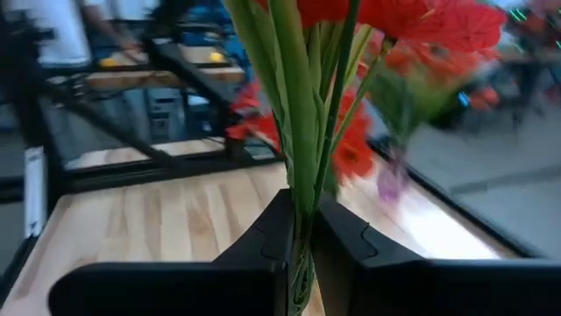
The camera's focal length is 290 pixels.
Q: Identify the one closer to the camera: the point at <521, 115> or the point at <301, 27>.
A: point at <301, 27>
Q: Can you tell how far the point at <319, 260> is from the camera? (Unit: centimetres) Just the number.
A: 8.5
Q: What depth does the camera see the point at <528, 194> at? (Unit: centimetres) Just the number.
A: 214.3
